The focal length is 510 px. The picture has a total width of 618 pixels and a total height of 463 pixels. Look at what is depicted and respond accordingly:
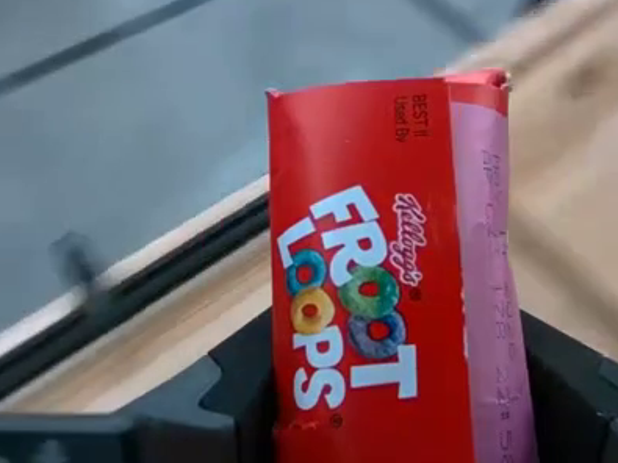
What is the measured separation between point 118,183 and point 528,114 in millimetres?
1368

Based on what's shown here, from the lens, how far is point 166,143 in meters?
1.53

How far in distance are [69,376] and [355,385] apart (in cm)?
35.7

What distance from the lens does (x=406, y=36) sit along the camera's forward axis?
1726 mm

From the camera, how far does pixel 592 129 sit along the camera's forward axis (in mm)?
256

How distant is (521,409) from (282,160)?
0.05 meters

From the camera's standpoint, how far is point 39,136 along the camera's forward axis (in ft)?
5.07

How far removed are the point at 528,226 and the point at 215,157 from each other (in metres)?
1.34

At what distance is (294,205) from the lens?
0.244 feet

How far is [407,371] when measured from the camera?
6.5 centimetres

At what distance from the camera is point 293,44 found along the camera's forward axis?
5.616 ft

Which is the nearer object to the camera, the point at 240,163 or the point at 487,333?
the point at 487,333

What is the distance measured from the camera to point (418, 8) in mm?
1795

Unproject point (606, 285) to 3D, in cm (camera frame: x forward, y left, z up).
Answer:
(21.5, -13.3, -2.4)

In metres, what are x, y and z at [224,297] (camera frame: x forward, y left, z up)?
(0.393, 0.063, -0.051)

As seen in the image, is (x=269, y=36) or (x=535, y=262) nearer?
(x=535, y=262)

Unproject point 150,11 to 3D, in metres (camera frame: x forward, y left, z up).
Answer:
(1.797, 0.546, 0.766)

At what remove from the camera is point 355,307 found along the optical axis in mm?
68

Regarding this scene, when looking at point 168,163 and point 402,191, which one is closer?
point 402,191

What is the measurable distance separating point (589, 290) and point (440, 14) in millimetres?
1791

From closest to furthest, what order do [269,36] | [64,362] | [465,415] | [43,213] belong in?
[465,415]
[64,362]
[43,213]
[269,36]

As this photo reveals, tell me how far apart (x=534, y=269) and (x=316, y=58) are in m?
1.58

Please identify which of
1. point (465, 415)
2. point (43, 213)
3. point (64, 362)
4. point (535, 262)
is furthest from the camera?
point (43, 213)
